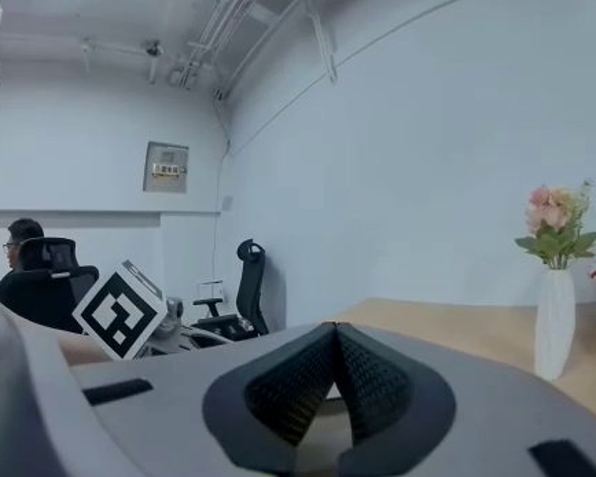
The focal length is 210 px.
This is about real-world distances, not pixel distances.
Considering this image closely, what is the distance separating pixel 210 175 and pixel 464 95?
2488mm

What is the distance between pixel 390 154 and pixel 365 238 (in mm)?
425

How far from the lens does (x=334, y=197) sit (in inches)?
44.81

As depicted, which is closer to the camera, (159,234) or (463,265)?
(463,265)

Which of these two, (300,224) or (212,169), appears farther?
(212,169)

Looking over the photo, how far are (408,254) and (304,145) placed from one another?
3.224ft

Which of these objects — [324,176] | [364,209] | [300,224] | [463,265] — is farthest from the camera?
[300,224]

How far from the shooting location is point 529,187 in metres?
0.41

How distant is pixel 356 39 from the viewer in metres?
0.91

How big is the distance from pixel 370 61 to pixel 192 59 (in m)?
2.03

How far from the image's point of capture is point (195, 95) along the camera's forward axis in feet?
7.20

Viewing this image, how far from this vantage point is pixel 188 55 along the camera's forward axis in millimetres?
1701

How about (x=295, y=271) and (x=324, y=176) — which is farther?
(x=295, y=271)

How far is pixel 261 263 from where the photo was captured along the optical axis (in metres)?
1.49

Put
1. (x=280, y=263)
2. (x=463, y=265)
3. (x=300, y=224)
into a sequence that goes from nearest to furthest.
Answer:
(x=463, y=265) < (x=300, y=224) < (x=280, y=263)

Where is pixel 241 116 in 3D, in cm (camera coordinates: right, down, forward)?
(-69.5, -137.9, 216.1)

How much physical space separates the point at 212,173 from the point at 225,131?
604mm

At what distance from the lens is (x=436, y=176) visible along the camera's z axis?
2.245ft

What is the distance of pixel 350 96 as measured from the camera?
3.239ft

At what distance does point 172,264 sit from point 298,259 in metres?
1.53

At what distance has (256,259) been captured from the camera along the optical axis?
1.55 metres

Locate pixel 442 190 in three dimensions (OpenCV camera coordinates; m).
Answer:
(0.561, -0.186, 0.667)

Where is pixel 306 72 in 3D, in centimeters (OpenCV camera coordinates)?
(2.0, -122.1, 126.8)
